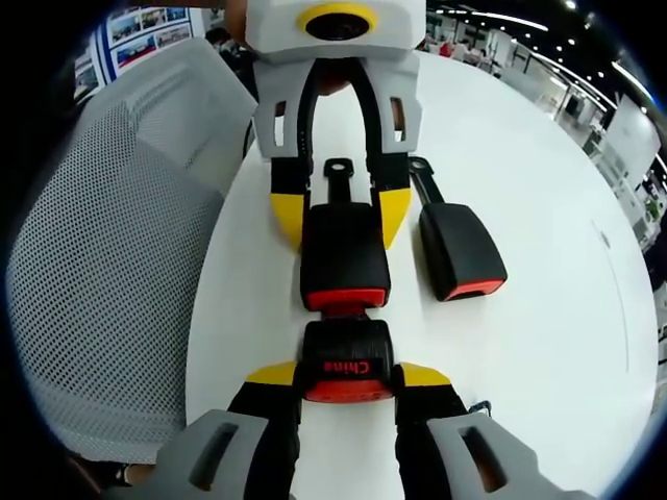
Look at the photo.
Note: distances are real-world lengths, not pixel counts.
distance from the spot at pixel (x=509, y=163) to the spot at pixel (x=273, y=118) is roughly 355 mm
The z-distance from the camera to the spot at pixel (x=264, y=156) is 123 mm.
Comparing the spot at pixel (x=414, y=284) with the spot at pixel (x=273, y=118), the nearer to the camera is the spot at pixel (x=273, y=118).
